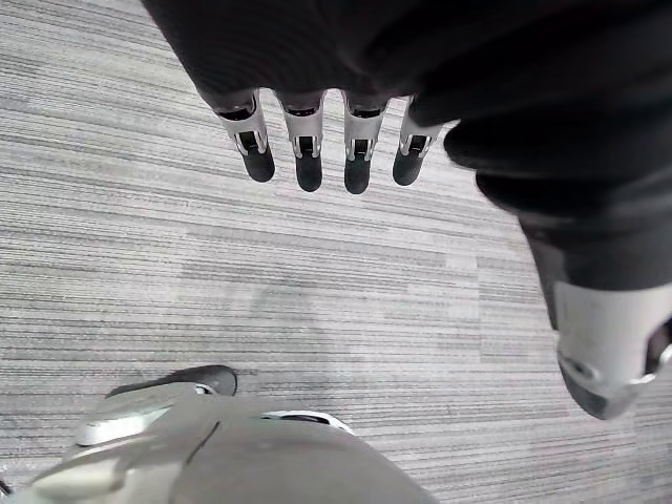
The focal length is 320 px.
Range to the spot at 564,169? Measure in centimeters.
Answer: 6.1 cm
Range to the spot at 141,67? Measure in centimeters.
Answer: 57.0 cm
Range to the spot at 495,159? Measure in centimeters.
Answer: 7.1 cm
